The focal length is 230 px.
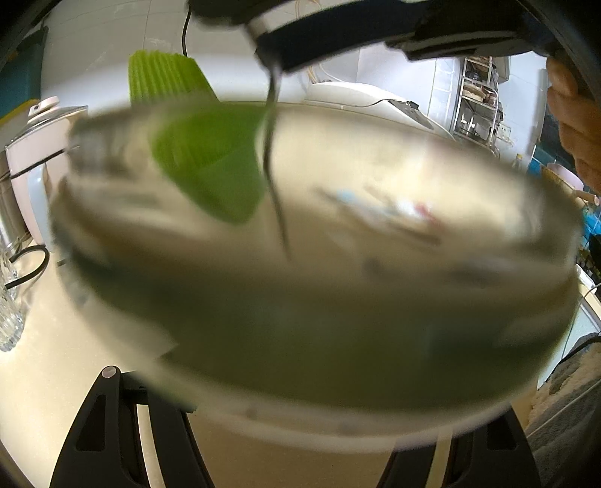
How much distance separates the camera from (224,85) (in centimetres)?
39.8

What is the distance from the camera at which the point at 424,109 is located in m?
0.50

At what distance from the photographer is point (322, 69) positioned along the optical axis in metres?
0.51

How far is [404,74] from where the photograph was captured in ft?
1.58

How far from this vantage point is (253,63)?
0.40m

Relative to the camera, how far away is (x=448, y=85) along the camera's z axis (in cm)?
55.8

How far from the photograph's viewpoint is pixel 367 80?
57.9 centimetres

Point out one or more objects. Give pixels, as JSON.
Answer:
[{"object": "lime-green ribbed silicone brush", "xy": [210, 165]}]
